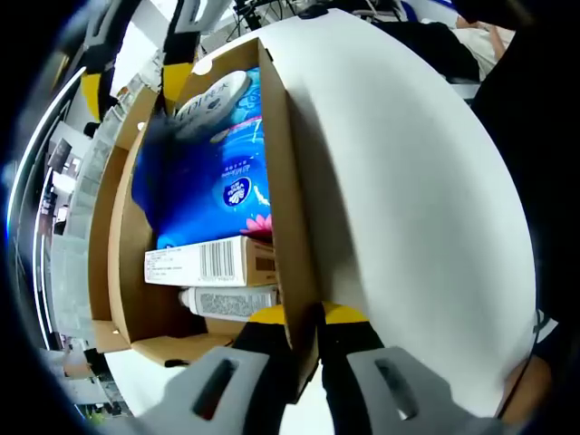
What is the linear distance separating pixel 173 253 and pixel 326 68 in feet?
0.991

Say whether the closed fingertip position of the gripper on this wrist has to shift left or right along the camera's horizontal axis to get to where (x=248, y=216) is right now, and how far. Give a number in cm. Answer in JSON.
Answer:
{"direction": "left", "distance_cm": 2.9}

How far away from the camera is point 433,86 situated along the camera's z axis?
6.54 inches

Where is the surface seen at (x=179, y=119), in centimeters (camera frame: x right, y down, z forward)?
(-14.3, -12.0, 17.1)

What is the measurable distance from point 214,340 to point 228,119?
20.4 cm

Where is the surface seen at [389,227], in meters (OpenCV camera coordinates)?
(0.073, 0.006, 0.146)

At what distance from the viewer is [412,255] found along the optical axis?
13.5cm

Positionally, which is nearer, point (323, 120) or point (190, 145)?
point (190, 145)

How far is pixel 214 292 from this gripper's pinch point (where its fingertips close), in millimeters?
72

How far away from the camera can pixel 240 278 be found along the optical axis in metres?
0.100

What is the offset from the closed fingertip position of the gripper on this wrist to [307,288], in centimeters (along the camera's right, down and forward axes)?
(0.7, -0.7, -0.8)

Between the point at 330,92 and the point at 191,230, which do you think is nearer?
the point at 191,230

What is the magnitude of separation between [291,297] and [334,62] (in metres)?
0.318

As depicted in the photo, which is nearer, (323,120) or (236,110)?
(236,110)

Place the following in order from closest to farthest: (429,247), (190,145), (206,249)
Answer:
(206,249)
(429,247)
(190,145)

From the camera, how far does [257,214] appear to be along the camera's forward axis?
0.114 meters

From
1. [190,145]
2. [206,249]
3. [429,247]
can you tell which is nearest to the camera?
[206,249]

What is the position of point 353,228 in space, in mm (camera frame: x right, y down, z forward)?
(44, 7, 154)

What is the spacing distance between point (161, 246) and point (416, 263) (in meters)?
0.223

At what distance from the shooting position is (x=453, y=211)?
0.131m

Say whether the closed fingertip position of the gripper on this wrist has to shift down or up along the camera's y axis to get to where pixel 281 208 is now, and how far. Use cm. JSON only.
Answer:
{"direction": "up", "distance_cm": 5.6}

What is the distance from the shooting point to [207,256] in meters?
0.109

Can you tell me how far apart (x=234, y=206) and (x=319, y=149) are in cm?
10.8

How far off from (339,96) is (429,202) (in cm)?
16.0

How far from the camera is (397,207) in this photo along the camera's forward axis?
0.148 meters

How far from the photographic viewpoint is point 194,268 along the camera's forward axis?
11.0 centimetres

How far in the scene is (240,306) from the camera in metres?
0.132
